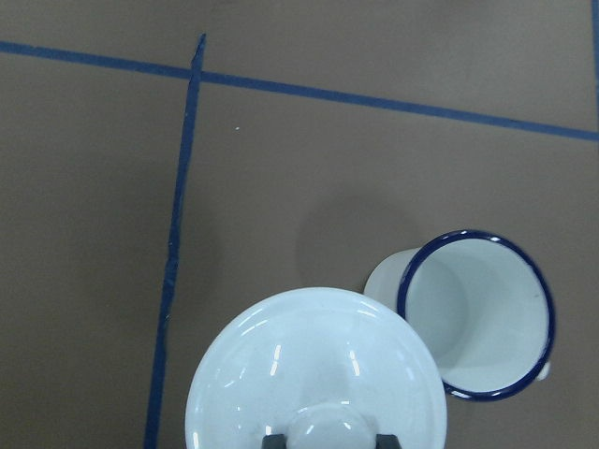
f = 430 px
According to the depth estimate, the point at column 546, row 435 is 14.7 inches from the camera.
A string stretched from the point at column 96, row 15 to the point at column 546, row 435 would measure 20.6 inches.
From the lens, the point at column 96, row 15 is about 14.2 inches away.
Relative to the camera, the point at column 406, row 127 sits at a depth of 15.3 inches.
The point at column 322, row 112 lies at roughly 14.9 inches from the camera.
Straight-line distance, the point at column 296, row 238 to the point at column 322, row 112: 4.4 inches.
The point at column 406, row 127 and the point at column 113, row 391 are 12.8 inches apart.
